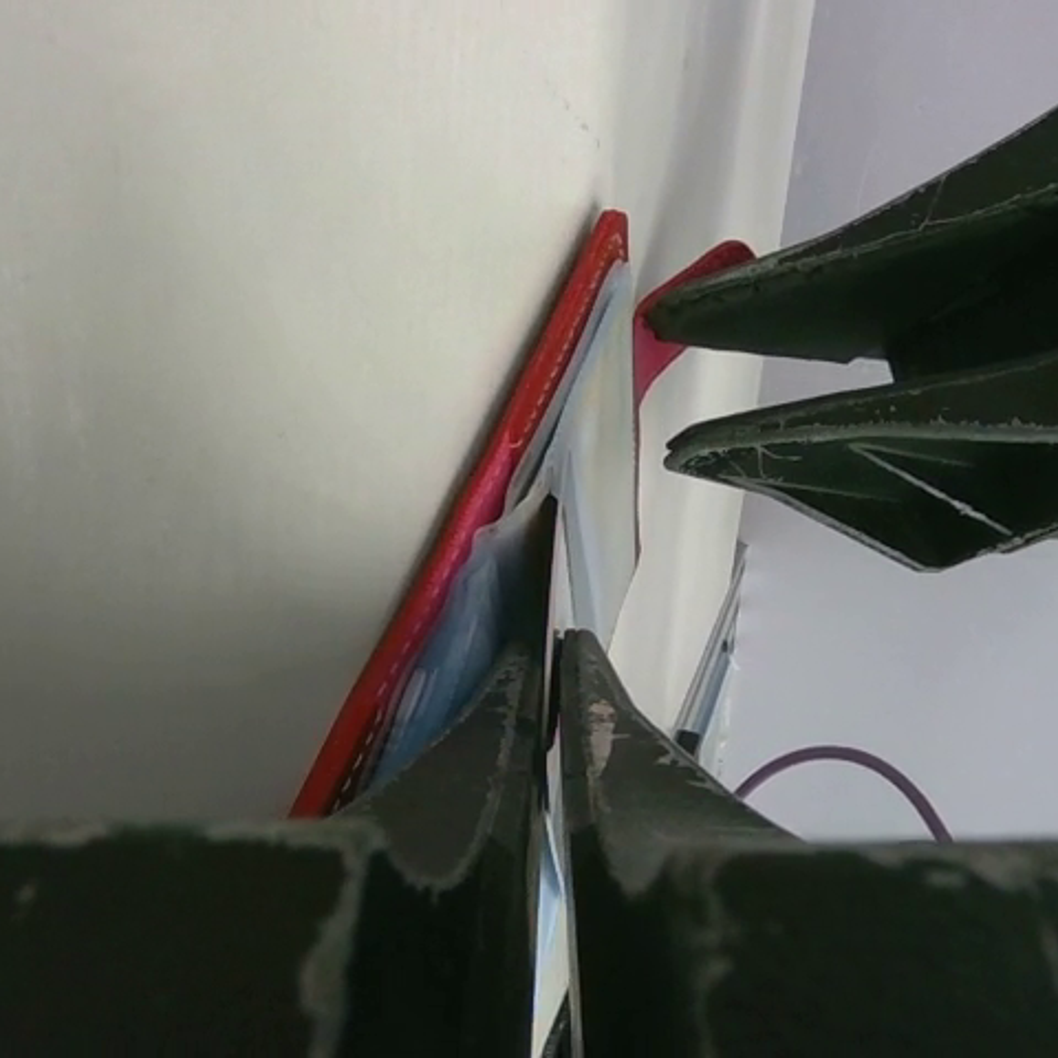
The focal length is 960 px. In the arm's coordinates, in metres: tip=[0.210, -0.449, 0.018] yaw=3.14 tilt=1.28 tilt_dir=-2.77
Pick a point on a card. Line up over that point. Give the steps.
Card: pixel (541, 578)
Spot straight below the gripper: (489, 639)
Gap right in the image ≈ 0.007 m
Gap up in the image ≈ 0.008 m
Image right, in the arm's axes = (cos(yaw), sin(yaw)) = (cos(3.14), sin(3.14)) = (-1.000, 0.002)
Image up, in the arm's axes = (-sin(yaw), cos(yaw)) = (-0.002, -1.000)
Move = gap right · image right + gap up · image up = 0.007 · (-1.000, 0.002) + 0.008 · (-0.002, -1.000) = (-0.007, -0.008) m
Goal = tip + move = (0.210, -0.449) + (-0.007, -0.008) = (0.203, -0.457) m
Length of the move = √((-0.007)² + (-0.008)²) = 0.011 m
Lined up before the move (within 0.02 m)? 0.011 < 0.02, so yes
